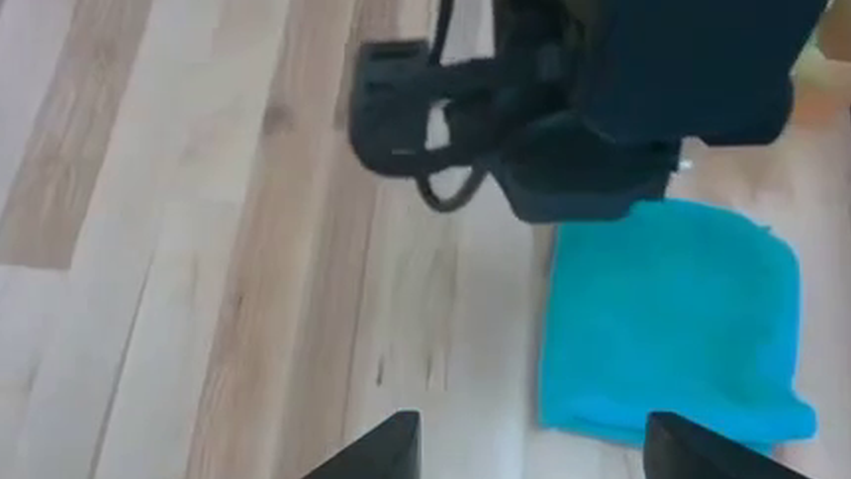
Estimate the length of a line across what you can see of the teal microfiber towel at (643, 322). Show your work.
True size ≈ 14.9 cm
Edges: (545, 318), (798, 330)
Size in pixels = √((798 − 545)² + (330 − 318)²) = 253 px
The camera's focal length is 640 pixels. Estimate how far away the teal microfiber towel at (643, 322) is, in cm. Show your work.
Depth = focal length × true size / size in pixels = 640 × 14.9 / 253 = 37.7 cm
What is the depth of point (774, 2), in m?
0.14
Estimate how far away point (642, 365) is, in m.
0.36
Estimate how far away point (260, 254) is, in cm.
37.3
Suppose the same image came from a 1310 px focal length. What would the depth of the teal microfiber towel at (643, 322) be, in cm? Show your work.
Depth = focal length × true size / size in pixels = 1310 × 14.9 / 253 = 77.2 cm
